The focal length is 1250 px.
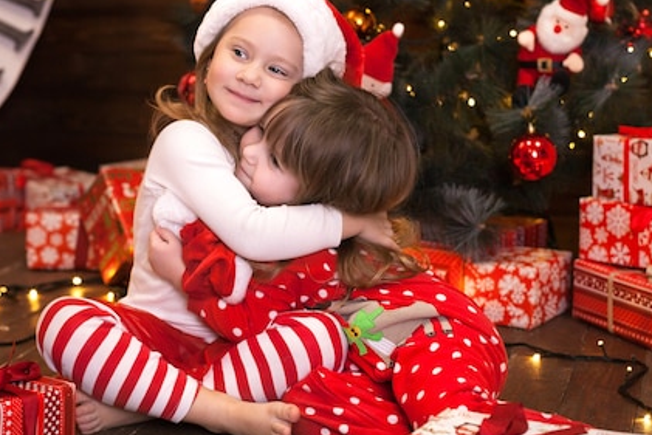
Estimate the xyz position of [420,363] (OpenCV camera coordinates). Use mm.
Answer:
(129, 200, 1724)

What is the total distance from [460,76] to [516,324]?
20.2 inches

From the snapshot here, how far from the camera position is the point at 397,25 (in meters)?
2.41

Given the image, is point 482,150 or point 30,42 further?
point 30,42

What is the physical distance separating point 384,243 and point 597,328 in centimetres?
65

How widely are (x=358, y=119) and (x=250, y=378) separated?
400 mm

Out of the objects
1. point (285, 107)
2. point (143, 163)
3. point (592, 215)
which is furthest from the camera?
point (143, 163)

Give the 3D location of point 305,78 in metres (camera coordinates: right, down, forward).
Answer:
(-0.03, -0.21, 1.90)

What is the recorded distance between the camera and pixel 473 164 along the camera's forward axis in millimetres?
2481

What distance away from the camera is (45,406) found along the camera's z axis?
154 cm

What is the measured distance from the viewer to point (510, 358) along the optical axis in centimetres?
217

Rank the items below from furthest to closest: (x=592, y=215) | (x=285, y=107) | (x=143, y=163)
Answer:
(x=143, y=163), (x=592, y=215), (x=285, y=107)

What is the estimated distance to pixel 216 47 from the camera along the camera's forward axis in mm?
1939

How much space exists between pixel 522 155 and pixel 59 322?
1012mm

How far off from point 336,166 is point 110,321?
387 mm

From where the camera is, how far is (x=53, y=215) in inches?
111

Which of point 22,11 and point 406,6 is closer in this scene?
point 406,6

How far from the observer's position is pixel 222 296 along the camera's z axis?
5.88ft

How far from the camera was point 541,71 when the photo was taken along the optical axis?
2448mm

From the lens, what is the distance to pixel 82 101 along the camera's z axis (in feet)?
11.6

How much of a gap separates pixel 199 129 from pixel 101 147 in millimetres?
1758

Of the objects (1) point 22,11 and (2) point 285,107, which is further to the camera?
(1) point 22,11

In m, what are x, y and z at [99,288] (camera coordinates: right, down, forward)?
(-0.48, 0.15, 2.66)
